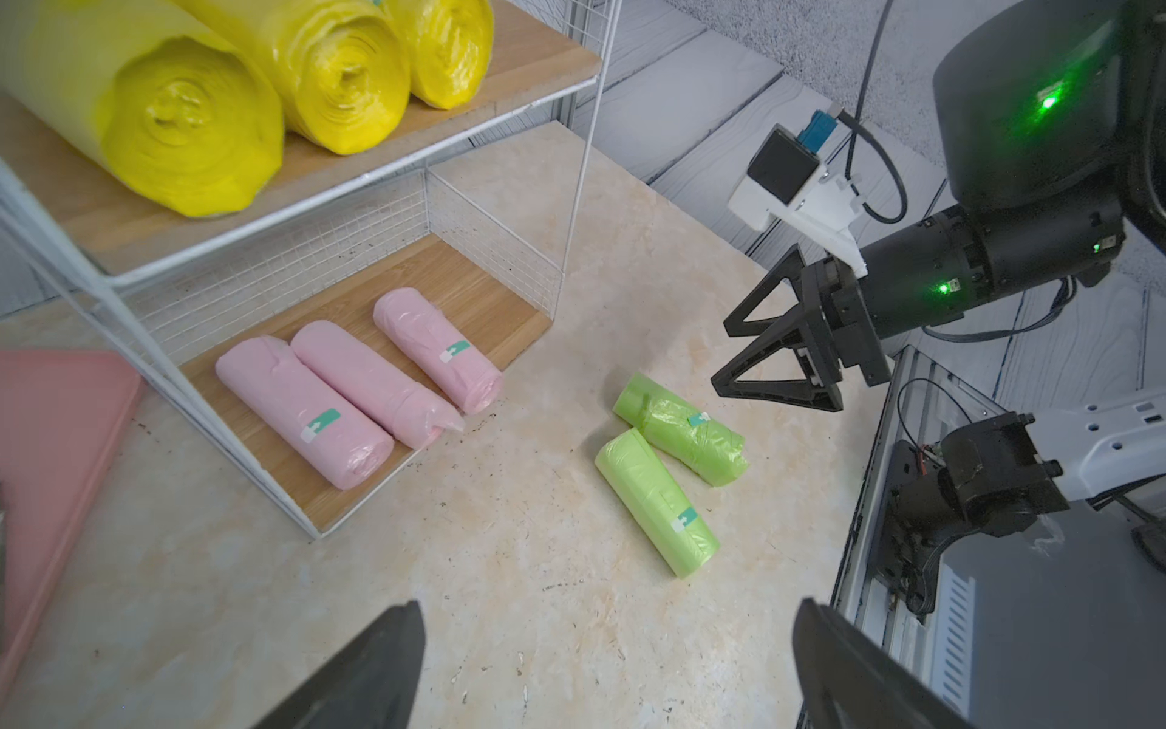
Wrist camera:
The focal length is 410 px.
How wide is the green roll located at <629, 464>, for grasping purposes in centimetres? Tell me briefly. 4.7 cm
For the green roll located at <629, 464> and the floor yellow roll located at <447, 28>, which is farther from the camera? Tell me briefly. That's the green roll.
